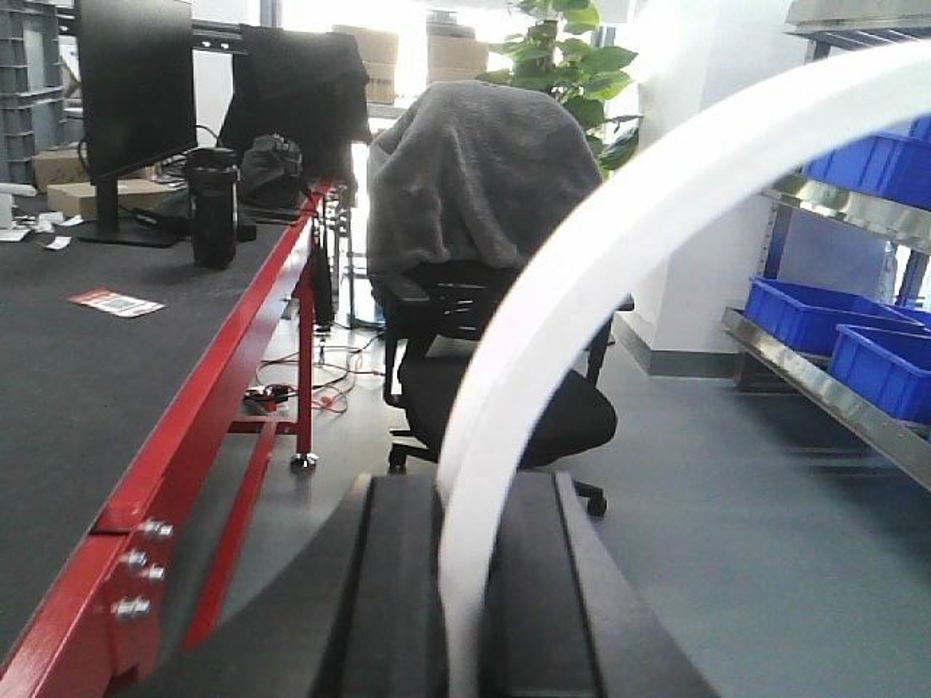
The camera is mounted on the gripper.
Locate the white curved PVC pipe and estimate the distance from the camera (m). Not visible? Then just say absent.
<582, 278>, 0.08 metres

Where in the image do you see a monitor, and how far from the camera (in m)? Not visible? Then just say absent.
<134, 86>, 1.28 metres

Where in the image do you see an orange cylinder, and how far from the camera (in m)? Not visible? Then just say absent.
absent

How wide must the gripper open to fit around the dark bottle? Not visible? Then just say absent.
roughly 0.07 metres

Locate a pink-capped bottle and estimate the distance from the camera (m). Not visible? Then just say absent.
absent

